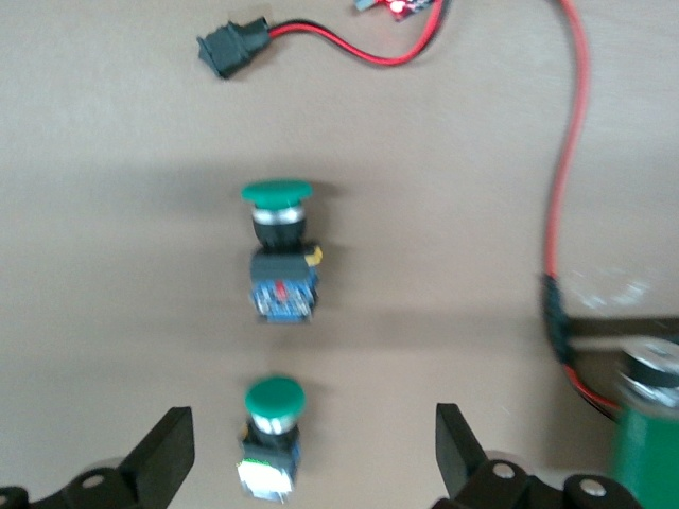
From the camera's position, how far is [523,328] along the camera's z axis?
0.830ft

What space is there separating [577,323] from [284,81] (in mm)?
224

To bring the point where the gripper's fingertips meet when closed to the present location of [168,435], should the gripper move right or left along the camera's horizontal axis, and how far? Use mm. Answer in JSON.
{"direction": "left", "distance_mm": 45}

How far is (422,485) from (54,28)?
1.217 ft

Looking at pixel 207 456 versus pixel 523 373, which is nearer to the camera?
pixel 523 373

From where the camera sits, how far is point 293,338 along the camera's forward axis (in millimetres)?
271

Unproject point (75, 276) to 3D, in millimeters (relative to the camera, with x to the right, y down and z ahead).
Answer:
(-178, 11, 272)

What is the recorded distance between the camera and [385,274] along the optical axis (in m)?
0.252

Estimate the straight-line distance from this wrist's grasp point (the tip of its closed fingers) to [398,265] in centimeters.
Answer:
11.2

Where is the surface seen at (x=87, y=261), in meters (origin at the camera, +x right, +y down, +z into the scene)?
(-0.167, 0.001, 0.267)

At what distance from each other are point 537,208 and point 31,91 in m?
0.300

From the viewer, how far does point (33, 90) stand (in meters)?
0.238

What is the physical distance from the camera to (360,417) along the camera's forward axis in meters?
0.284

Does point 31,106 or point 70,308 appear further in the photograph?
point 70,308

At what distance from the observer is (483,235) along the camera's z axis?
23.9 centimetres

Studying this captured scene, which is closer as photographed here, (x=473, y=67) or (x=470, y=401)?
(x=473, y=67)

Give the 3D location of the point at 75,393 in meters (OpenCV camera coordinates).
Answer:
(-0.197, 0.099, 0.300)

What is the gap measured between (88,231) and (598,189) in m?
0.307

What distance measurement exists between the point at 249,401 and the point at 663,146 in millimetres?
276

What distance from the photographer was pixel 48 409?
0.307 metres

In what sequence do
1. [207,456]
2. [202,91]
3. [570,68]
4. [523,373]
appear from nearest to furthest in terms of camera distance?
[570,68]
[202,91]
[523,373]
[207,456]

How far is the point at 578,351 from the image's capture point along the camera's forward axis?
254 mm

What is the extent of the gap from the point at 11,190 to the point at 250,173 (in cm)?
15.7

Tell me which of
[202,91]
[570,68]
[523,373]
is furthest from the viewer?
[523,373]

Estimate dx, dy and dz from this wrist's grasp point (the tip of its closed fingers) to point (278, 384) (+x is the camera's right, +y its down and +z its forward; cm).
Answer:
(-3.2, 2.1, 10.9)

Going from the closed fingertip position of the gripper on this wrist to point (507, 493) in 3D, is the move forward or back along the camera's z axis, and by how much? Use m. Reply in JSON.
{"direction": "back", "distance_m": 0.069}

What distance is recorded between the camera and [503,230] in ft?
0.778
